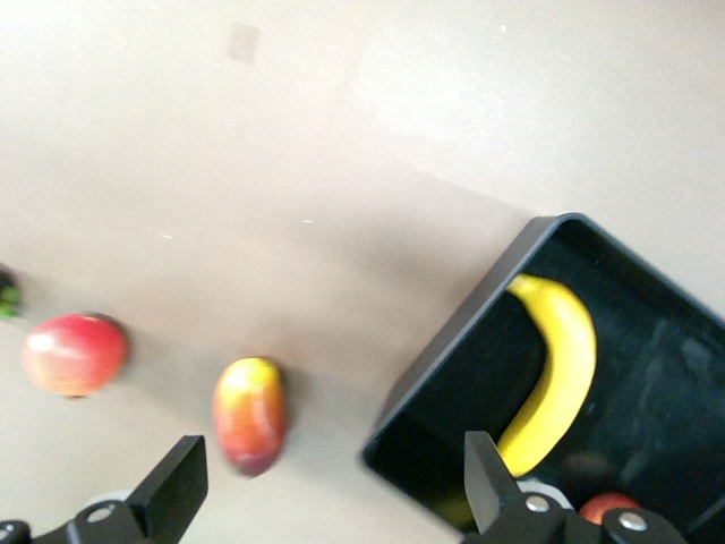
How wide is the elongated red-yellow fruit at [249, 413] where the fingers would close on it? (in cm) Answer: My estimate is 7.0 cm.
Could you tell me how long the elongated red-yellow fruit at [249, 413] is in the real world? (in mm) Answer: 115 mm or so.
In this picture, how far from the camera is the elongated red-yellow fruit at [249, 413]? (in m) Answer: 0.411 m from the camera.
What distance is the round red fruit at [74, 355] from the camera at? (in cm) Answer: Roughly 41.4 cm.
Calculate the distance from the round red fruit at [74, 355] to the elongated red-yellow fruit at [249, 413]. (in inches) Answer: ~6.9 in
